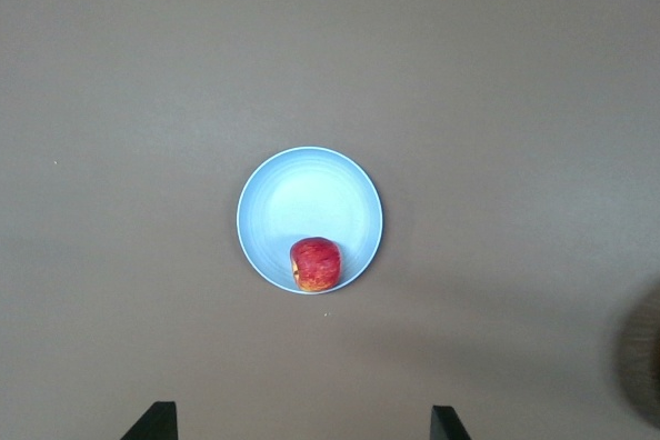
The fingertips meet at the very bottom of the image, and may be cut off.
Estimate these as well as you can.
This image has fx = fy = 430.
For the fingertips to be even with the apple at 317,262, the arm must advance 0.385 meters.
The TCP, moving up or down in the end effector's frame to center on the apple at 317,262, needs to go 0.035 meters up.
